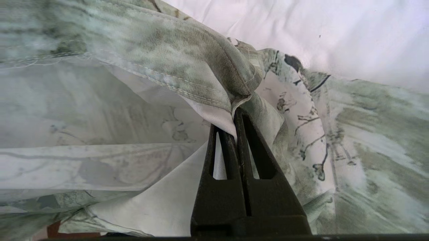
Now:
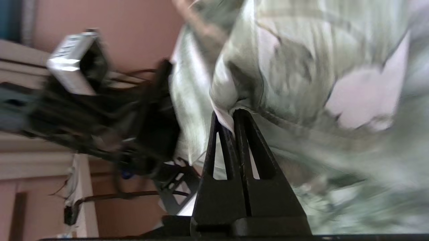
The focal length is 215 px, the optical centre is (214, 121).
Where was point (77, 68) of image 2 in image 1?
out of view
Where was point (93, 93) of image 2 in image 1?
out of view
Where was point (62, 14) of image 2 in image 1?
out of view
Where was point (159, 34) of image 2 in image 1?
out of view
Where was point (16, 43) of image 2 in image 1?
out of view
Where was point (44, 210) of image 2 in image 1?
out of view
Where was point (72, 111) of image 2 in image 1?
out of view
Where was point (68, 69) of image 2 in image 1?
out of view
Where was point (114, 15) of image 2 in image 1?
out of view
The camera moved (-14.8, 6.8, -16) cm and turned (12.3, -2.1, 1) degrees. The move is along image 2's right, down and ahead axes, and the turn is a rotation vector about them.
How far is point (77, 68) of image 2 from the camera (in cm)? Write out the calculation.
In image 1: out of view, so can't triangulate
Estimated depth ≈ 17.9 cm
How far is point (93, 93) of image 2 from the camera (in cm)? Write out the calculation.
In image 1: out of view, so can't triangulate
Estimated depth ≈ 20.5 cm
